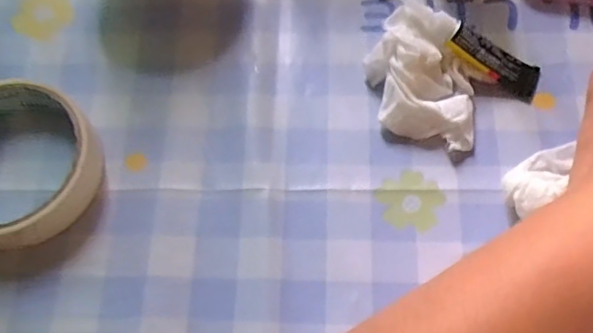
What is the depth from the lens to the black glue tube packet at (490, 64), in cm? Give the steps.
Opposite edges: (452, 37), (536, 89)
True span parallel to the image plane ≈ 5.2 cm
Span in pixels = √((536 - 452)² + (89 - 37)²) = 99 px
Focal length ≈ 520 px
Distance = focal length × true span / span in pixels = 520 × 5.2 / 99 = 27.3 cm
